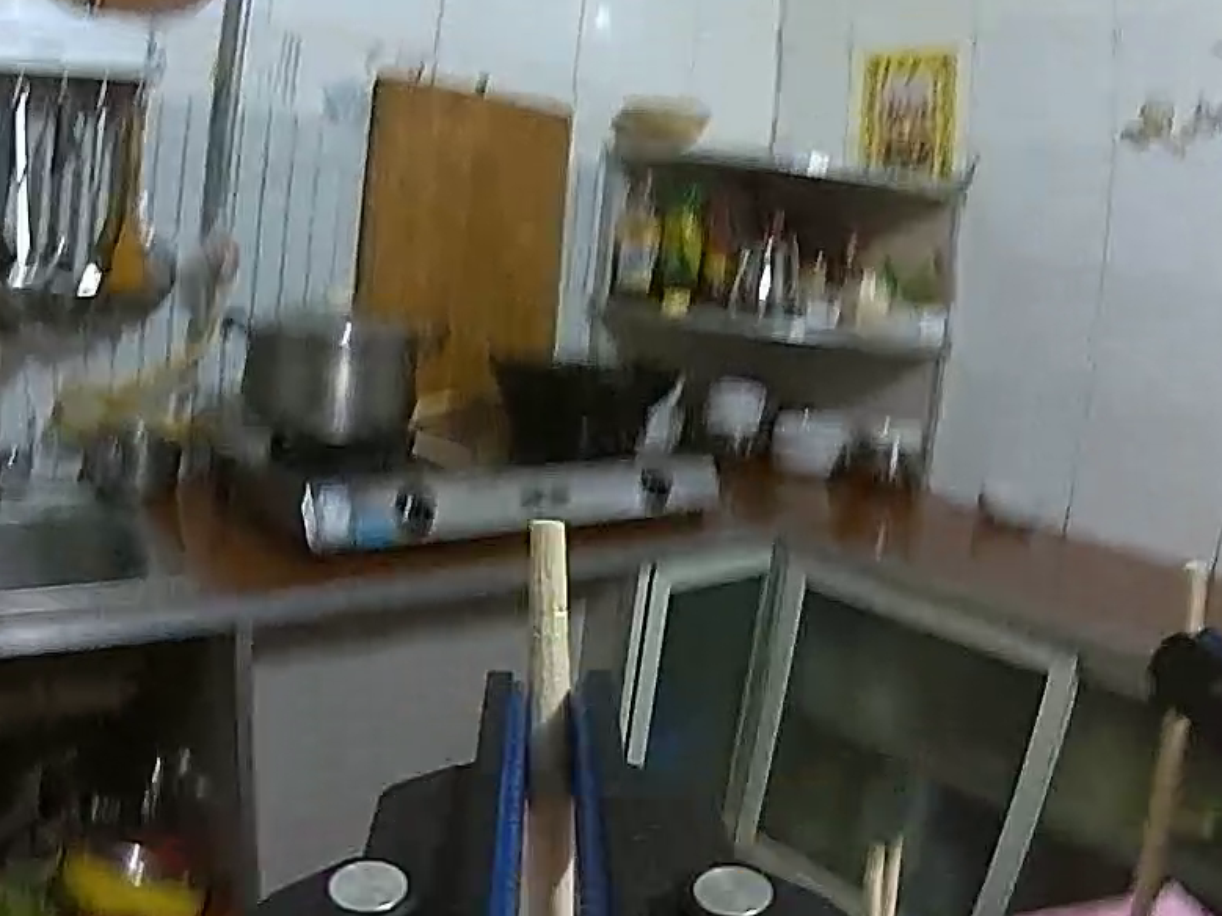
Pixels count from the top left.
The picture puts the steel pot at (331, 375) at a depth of 1.24 metres.
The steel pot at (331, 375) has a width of 0.24 metres.
